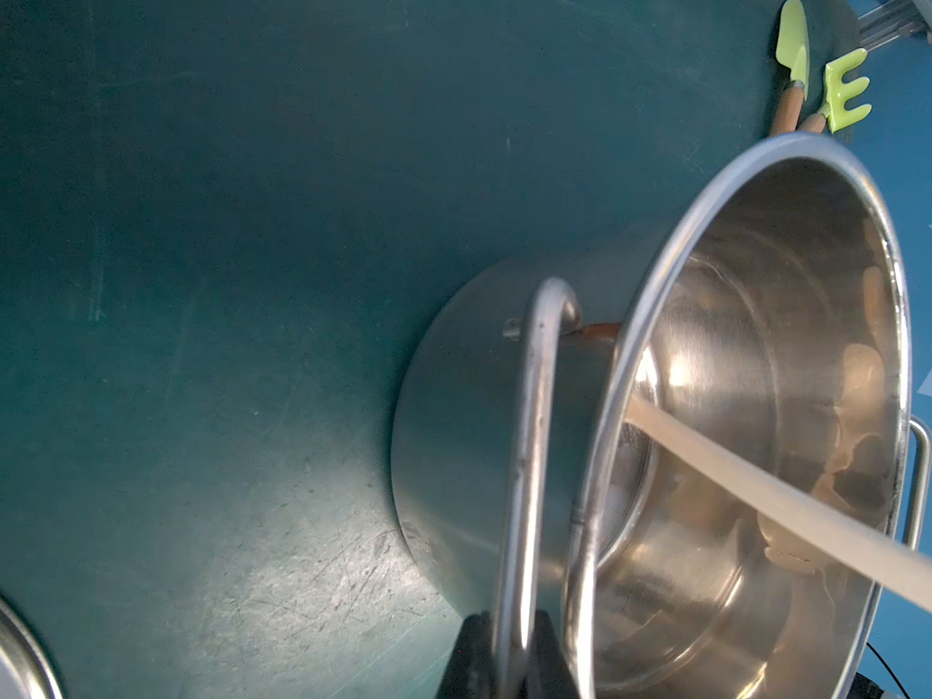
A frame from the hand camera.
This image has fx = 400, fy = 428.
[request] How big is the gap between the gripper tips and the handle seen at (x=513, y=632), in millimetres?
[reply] 20 millimetres.
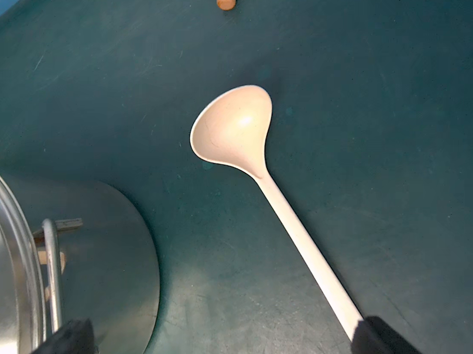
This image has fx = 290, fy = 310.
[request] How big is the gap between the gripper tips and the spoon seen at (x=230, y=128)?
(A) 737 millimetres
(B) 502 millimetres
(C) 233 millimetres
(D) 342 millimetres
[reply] C
